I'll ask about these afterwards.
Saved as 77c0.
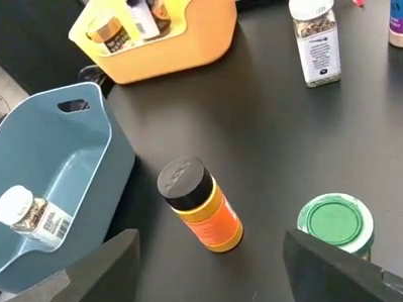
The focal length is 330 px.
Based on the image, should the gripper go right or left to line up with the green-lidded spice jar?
right

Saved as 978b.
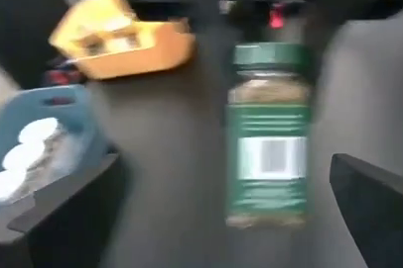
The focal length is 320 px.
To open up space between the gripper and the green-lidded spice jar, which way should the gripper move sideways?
left

